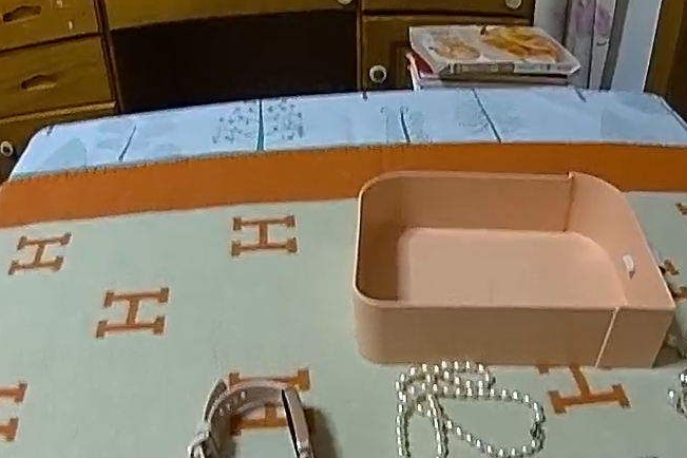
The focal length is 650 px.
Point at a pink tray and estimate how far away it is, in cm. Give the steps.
Pixel: (470, 265)
Edges: (355, 266), (660, 272)
Size in pixels = √((660 - 355)² + (272 - 266)²) = 305 px
True size ≈ 18.4 cm
Depth = focal length · true size / size in pixels = 650 · 18.4 / 305 = 39.2 cm
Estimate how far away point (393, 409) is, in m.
0.34
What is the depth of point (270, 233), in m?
0.45
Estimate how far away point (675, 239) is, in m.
0.45
